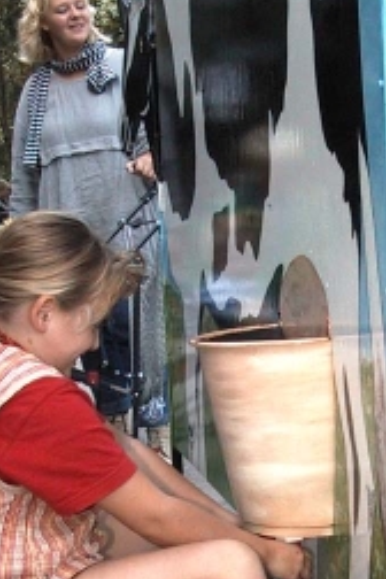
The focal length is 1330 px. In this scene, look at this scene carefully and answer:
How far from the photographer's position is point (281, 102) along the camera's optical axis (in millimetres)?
2894

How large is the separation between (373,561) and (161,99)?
2256 millimetres

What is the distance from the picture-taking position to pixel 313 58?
8.61ft

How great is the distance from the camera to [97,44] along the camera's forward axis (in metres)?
4.94

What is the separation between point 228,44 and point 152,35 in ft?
3.60

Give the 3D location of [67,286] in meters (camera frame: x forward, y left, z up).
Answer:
(2.56, 0.24, 0.01)

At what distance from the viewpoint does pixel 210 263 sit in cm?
371

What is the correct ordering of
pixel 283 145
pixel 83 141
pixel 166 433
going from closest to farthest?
pixel 283 145
pixel 83 141
pixel 166 433

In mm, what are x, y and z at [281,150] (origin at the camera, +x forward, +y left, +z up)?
(2935, -194, 303)

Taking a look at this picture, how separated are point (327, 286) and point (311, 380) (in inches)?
7.5

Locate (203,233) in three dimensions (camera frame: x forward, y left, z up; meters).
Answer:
(3.79, -0.03, 0.16)

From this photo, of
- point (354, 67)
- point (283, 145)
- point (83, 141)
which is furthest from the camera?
point (83, 141)

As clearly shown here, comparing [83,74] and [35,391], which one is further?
[83,74]

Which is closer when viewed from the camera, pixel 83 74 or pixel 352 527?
pixel 352 527

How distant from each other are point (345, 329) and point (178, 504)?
455 millimetres

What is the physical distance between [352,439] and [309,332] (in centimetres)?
32

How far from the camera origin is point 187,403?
161 inches

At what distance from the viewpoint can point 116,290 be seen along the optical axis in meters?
2.63

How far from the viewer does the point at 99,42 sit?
16.4 feet

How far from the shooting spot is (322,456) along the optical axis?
8.64 ft

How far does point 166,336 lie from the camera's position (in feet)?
14.5

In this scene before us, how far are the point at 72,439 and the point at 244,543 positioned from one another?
43 centimetres
